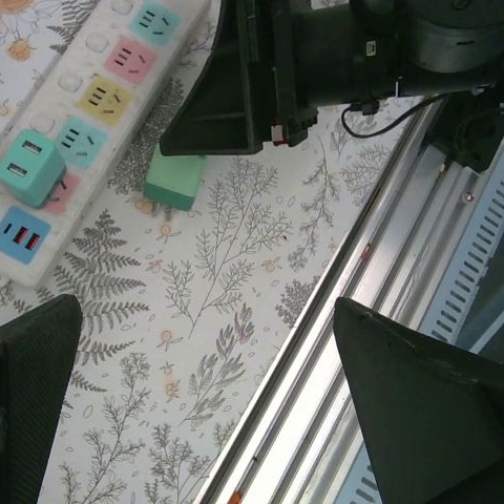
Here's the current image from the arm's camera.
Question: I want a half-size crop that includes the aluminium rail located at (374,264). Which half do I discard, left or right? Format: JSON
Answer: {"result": "left"}

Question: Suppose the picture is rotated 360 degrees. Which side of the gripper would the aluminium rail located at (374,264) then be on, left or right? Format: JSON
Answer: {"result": "right"}

